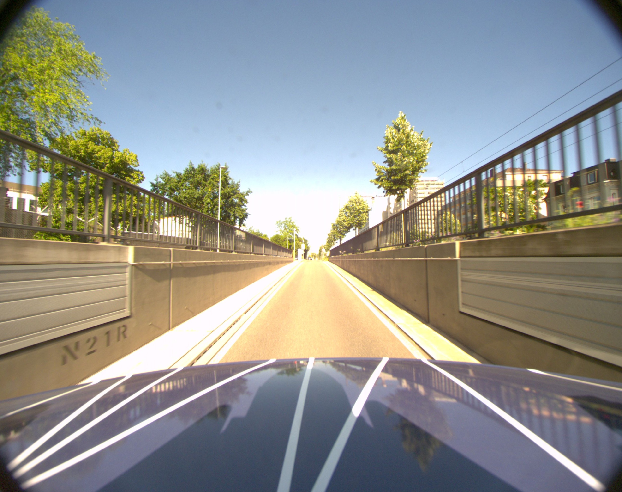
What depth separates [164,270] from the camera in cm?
403

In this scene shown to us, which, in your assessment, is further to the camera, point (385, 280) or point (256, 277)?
point (256, 277)

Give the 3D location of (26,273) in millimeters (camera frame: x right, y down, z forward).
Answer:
(-2780, 246, 2125)

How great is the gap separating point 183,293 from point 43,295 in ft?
7.90

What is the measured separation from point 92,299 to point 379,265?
258 inches

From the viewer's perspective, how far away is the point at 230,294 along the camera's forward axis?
7162 mm

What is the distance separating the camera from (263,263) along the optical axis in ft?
39.2

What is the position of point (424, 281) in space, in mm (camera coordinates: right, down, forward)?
(2138, 636, 4173)

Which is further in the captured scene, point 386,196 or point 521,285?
point 386,196

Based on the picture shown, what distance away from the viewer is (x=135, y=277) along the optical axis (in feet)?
11.0

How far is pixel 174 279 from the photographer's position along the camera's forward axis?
4.26 meters

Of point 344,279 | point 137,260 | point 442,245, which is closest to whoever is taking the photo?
point 137,260

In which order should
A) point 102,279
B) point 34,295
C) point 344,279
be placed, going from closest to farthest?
point 34,295 < point 102,279 < point 344,279

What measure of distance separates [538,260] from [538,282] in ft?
0.71

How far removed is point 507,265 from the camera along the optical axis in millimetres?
2447

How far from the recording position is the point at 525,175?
43.7 m

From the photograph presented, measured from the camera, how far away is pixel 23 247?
220cm

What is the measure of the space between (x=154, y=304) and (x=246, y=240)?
6.02 metres

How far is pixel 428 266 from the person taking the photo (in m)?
4.04

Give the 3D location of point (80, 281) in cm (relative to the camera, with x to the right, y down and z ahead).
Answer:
(-273, 38, 257)

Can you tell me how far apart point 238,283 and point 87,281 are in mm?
5346

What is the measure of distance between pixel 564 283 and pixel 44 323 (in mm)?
4897

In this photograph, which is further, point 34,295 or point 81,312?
point 81,312
